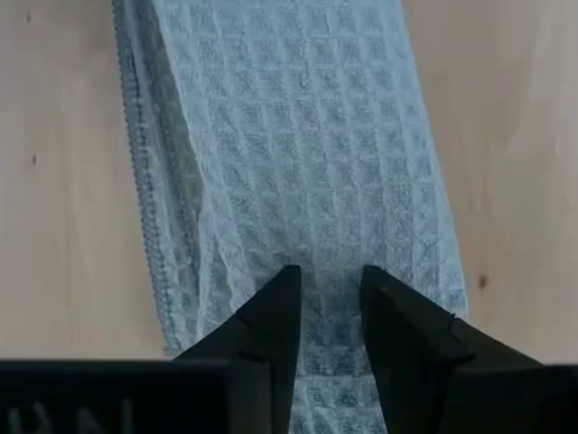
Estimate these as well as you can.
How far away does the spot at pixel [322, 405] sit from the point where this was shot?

approx. 11 centimeters

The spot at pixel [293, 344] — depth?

approx. 8 centimeters

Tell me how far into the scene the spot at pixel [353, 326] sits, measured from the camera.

approx. 11 centimeters

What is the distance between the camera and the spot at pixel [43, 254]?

approx. 14 centimeters

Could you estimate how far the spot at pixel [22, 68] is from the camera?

approx. 14 centimeters

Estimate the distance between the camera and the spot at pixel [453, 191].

approx. 13 centimeters

